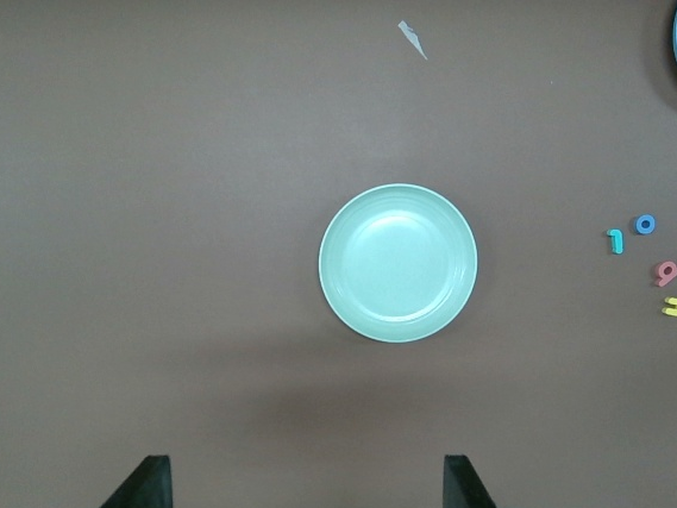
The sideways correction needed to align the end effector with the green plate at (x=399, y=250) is 87 mm to the right.
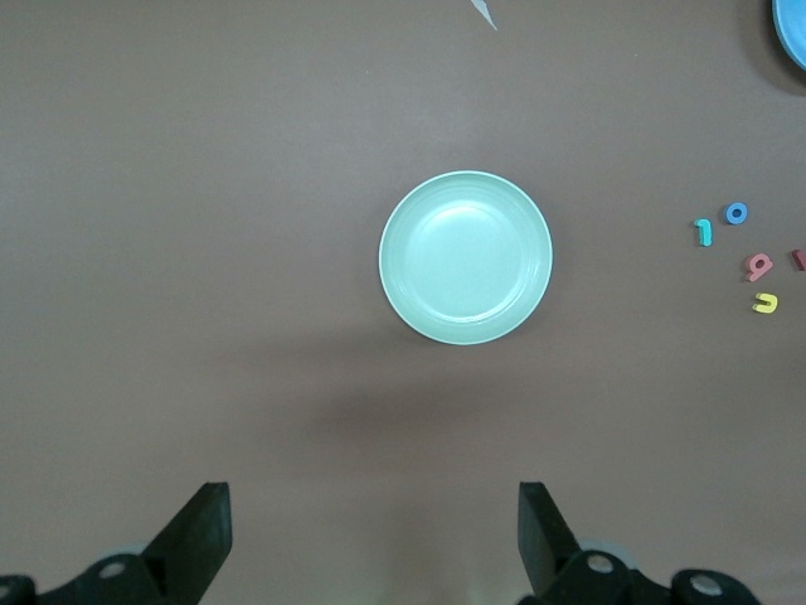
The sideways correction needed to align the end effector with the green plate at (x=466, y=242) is 79 mm to the right.
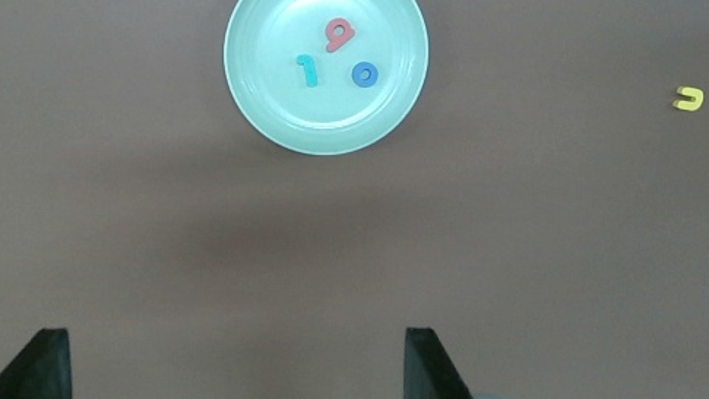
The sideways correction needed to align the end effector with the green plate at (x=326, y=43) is 61 mm to the right.
